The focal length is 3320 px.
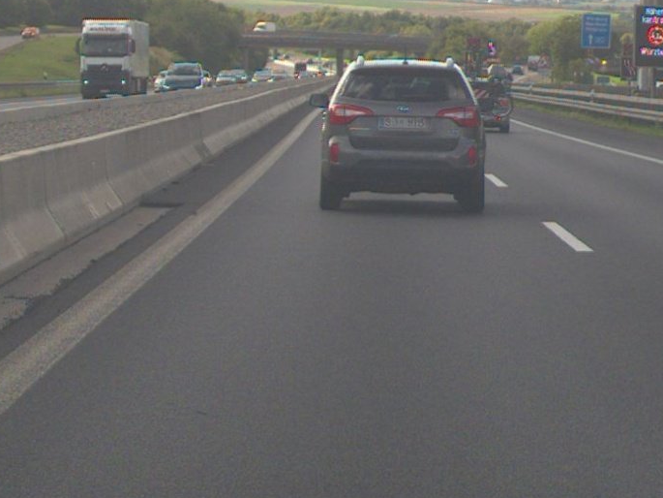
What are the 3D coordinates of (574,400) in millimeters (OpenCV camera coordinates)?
(1152, 714, 15742)

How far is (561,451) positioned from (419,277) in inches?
454

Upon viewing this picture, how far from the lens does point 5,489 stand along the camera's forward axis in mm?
12303

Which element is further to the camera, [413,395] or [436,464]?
[413,395]

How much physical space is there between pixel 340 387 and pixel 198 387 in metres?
0.72

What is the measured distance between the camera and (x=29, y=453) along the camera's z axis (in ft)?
44.4

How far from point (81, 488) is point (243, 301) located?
10.1 meters

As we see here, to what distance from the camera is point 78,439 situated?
14.0 meters

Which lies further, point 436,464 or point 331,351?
point 331,351

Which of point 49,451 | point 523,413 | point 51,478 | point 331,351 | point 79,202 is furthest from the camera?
point 79,202

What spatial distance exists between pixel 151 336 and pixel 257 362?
1.74 meters

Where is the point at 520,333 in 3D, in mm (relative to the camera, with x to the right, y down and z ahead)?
(1133, 505, 19911)

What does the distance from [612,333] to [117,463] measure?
7.34 meters

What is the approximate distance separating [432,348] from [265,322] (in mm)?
1800

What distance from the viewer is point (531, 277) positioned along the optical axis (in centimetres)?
2555

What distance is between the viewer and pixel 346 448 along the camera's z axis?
13.8 metres

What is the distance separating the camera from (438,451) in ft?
44.7

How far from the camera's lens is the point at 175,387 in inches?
648

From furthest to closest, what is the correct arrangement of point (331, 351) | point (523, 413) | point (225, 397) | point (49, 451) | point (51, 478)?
point (331, 351), point (225, 397), point (523, 413), point (49, 451), point (51, 478)

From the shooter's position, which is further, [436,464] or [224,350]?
[224,350]

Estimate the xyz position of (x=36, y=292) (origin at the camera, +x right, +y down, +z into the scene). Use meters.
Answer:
(-2.10, 0.30, 23.74)

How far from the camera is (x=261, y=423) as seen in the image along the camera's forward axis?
14809 mm

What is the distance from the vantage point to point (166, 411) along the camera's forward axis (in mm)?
15059
